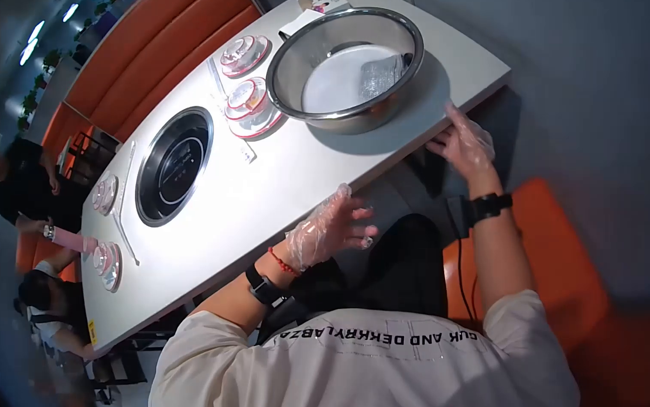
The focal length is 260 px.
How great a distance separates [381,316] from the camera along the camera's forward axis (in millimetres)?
297

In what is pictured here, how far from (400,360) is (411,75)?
357 mm

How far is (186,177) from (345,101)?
51.5cm

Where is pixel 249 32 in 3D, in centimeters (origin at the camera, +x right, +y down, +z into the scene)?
(-26.9, -57.4, 73.4)

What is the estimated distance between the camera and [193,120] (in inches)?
29.54

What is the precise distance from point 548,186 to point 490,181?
1.005 feet

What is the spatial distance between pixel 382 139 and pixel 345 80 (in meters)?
0.148

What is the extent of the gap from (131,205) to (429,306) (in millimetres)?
886

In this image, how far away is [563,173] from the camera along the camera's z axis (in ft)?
1.432

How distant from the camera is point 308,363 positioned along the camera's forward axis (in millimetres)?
202

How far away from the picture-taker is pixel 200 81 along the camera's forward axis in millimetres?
734

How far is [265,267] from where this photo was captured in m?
0.387

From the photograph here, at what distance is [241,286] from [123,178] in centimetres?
77.0

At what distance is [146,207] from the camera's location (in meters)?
0.739

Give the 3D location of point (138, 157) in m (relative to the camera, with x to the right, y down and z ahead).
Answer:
(-0.673, -0.146, 0.761)

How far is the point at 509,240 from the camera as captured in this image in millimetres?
340

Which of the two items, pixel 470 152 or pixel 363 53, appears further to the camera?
pixel 363 53

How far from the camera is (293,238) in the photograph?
389 millimetres

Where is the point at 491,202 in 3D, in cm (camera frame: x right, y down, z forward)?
(25.8, 0.3, 35.1)
